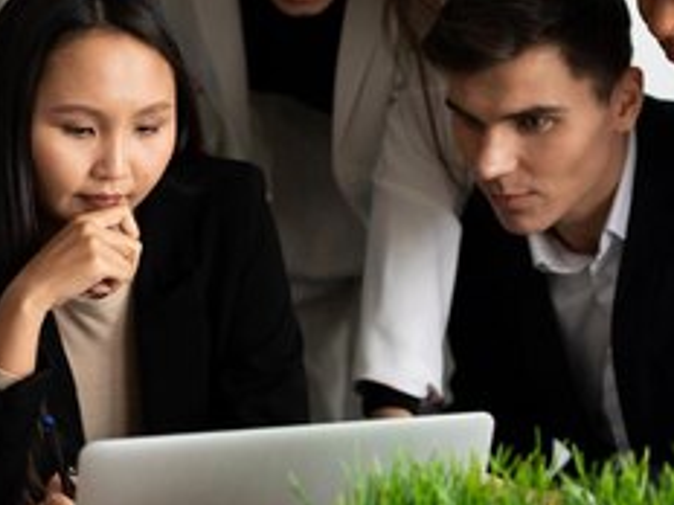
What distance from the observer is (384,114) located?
2.44 meters

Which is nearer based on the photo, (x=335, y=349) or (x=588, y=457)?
(x=588, y=457)

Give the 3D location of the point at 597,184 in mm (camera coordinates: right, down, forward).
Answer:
(284, -75, 2203)

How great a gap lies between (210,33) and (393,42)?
24cm

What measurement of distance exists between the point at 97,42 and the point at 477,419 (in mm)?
747

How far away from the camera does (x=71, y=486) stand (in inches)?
76.5

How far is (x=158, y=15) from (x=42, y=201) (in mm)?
239

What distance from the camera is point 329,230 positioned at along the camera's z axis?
2628 mm

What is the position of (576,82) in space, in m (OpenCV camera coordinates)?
(0.26, -0.18, 2.16)

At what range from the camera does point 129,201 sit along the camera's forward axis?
2154 mm

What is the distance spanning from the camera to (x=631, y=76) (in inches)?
87.2

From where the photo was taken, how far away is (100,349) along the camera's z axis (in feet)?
7.26

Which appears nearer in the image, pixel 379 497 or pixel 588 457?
pixel 379 497

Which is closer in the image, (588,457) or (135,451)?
(135,451)

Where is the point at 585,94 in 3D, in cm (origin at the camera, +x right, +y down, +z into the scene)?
(27, -17, 216)

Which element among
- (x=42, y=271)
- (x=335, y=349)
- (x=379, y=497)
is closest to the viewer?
(x=379, y=497)

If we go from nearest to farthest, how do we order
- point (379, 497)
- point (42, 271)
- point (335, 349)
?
1. point (379, 497)
2. point (42, 271)
3. point (335, 349)

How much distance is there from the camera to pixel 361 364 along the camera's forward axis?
7.64ft

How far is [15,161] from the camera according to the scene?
2.12 metres

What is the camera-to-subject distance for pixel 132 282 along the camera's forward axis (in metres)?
2.21

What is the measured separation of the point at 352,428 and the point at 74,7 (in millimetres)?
755

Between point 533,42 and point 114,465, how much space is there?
0.81m

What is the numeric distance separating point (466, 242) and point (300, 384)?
26cm
